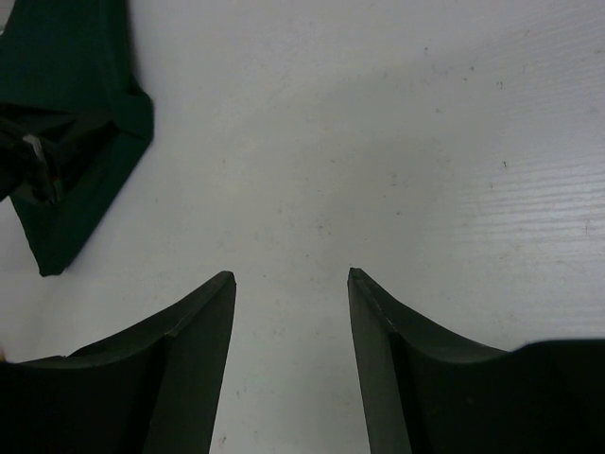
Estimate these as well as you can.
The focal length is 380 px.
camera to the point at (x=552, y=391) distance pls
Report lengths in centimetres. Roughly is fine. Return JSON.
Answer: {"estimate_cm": 3}
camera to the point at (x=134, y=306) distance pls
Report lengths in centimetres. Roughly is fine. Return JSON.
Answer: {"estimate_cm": 31}
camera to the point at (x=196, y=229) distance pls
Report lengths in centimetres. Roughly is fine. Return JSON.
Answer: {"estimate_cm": 29}
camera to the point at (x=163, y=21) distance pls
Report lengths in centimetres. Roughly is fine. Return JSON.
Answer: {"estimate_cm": 36}
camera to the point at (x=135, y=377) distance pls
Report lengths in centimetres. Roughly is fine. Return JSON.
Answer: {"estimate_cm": 6}
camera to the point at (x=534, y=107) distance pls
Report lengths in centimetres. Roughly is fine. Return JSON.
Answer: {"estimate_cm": 18}
